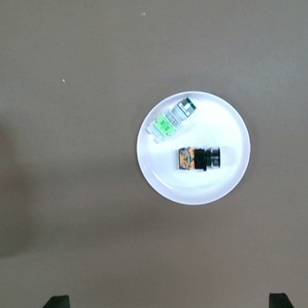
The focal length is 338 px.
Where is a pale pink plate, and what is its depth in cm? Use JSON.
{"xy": [208, 191], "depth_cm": 56.9}
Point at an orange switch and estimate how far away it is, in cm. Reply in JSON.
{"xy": [201, 157], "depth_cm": 53.5}
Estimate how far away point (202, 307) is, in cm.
61.4
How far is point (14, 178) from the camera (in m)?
0.58
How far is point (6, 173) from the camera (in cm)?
57.6
